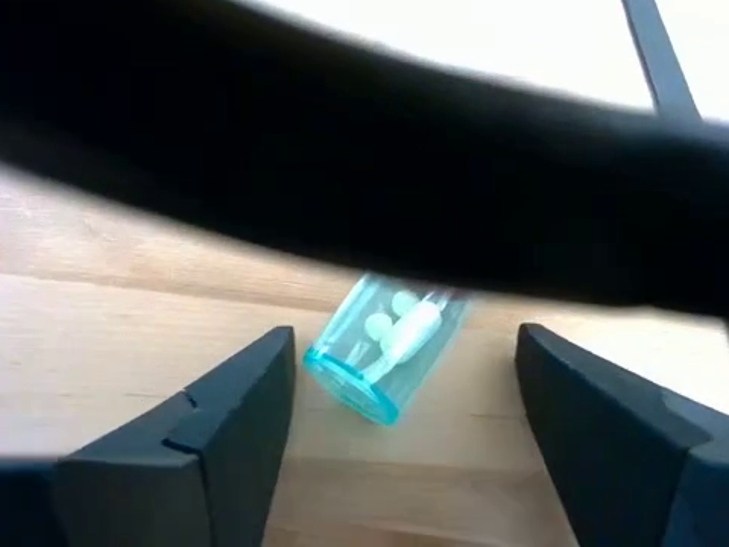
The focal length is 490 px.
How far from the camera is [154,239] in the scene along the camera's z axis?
118 millimetres

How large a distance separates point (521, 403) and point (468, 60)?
10.0 cm

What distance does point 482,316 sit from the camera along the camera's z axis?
10.6cm

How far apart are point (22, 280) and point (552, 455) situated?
12.1 centimetres

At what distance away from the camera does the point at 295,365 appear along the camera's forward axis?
4.00 inches

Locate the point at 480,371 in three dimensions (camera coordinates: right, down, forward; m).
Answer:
(0.024, 0.020, 0.100)

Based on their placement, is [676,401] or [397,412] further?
[397,412]

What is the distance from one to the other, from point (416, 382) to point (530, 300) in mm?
32

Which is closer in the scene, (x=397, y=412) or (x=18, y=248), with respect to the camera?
(x=397, y=412)

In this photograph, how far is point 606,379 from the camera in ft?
0.259

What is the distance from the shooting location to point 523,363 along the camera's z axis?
0.101 meters

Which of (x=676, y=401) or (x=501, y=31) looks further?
(x=501, y=31)

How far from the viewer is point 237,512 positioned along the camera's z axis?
70 mm

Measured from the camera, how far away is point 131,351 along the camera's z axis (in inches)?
4.11

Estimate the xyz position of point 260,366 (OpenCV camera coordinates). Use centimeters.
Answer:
(-1.7, 1.6, 8.3)

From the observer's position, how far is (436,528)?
86 millimetres

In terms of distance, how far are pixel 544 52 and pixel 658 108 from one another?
0.036 m

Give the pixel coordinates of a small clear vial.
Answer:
(386, 345)
